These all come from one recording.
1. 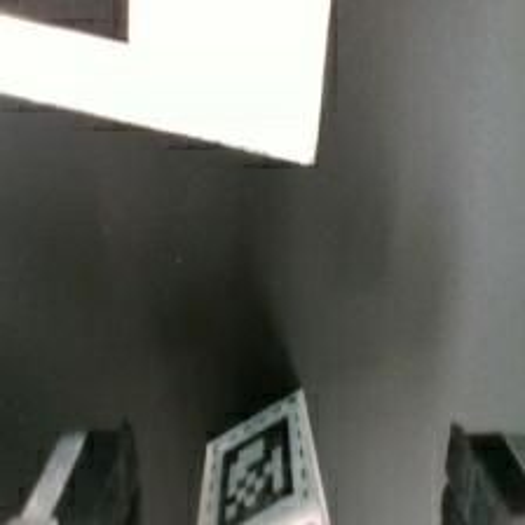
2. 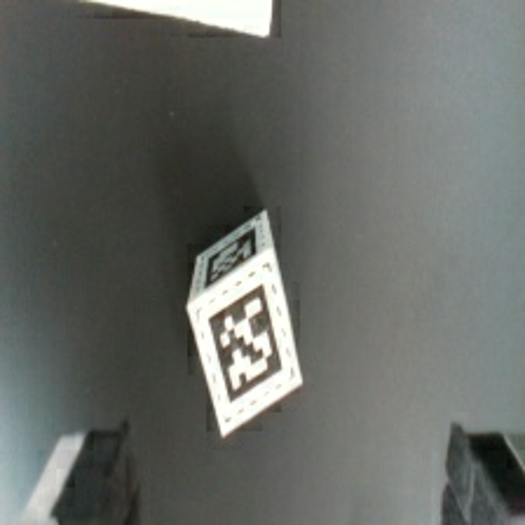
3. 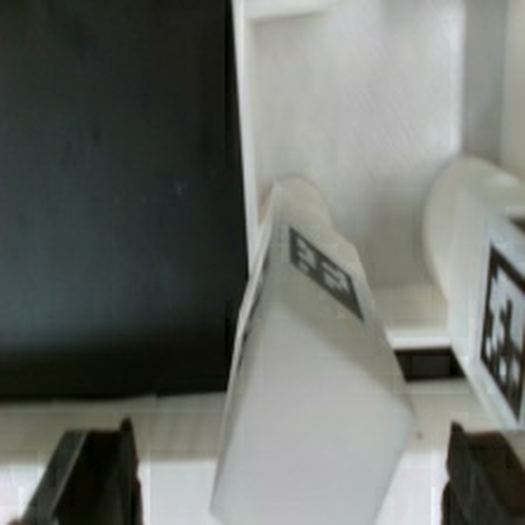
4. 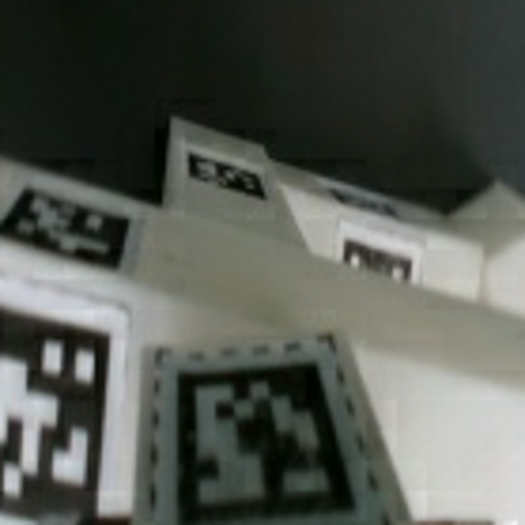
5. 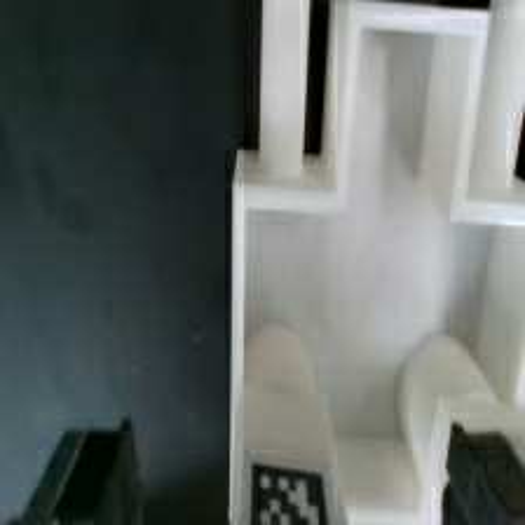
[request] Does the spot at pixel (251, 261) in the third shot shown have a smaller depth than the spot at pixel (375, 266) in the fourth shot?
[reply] Yes
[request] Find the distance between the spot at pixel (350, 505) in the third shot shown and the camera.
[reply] 0.075 metres
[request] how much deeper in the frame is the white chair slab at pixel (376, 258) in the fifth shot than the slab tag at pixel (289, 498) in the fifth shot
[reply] 0.045 metres
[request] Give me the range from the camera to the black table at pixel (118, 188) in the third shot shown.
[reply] 0.158 metres
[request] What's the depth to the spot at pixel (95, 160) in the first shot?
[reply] 0.099 metres
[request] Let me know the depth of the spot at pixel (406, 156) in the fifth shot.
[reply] 0.137 metres
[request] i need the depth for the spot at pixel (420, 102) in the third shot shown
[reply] 0.143 metres
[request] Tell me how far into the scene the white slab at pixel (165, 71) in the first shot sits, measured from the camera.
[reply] 0.096 metres
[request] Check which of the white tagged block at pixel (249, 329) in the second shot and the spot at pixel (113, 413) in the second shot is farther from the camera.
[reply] The spot at pixel (113, 413) in the second shot
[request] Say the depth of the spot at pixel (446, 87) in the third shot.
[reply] 0.142 metres
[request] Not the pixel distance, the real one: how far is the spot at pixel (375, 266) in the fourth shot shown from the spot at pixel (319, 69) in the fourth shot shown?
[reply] 0.041 metres
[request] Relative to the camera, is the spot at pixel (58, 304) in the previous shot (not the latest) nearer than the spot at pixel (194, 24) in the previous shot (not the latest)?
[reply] Yes
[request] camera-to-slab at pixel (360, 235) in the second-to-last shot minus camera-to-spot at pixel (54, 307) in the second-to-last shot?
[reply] 0.076 metres
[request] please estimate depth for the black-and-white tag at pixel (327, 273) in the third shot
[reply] 0.102 metres
